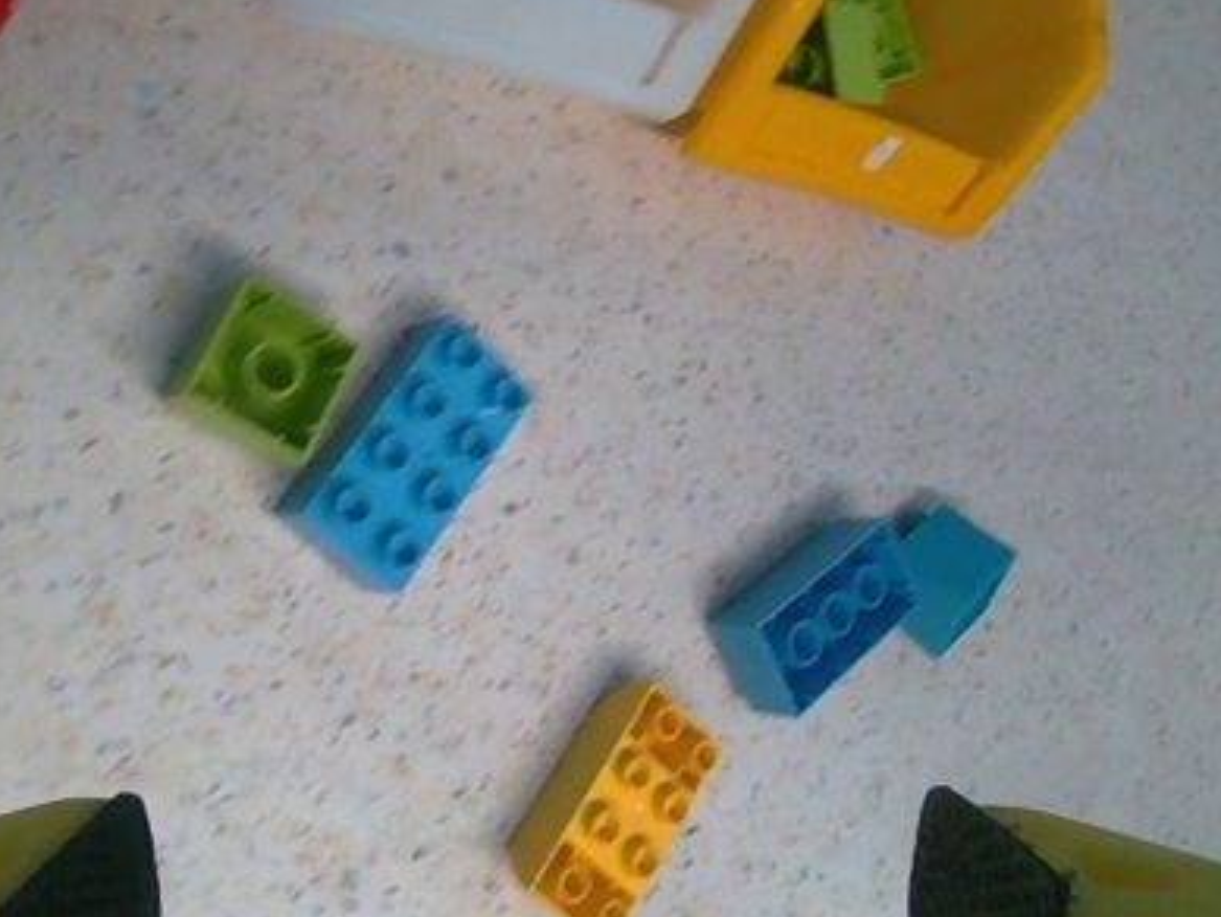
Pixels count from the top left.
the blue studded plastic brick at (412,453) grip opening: 3.5 cm
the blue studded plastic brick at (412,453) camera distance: 29.3 cm
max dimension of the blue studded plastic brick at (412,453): 6.4 cm
